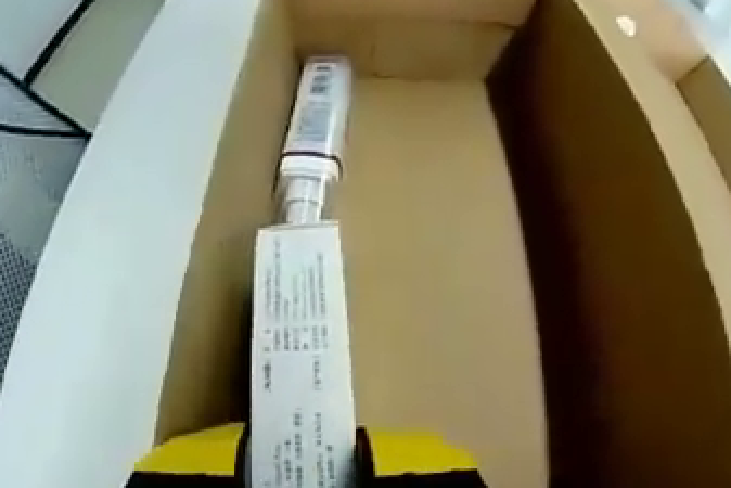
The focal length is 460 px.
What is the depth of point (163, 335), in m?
0.20
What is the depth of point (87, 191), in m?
0.25
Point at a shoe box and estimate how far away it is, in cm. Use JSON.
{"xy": [630, 259], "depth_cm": 14.0}
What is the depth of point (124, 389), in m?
0.19
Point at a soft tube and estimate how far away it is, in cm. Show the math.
Position in the image: (317, 116)
Opposite edges: (287, 134), (342, 145)
Apparent size = √((342 − 287)² + (145 − 134)²) = 56 px
Real size ≈ 2.7 cm
Depth = focal length × real size / apparent size = 460 × 2.7 / 56 = 22.2 cm
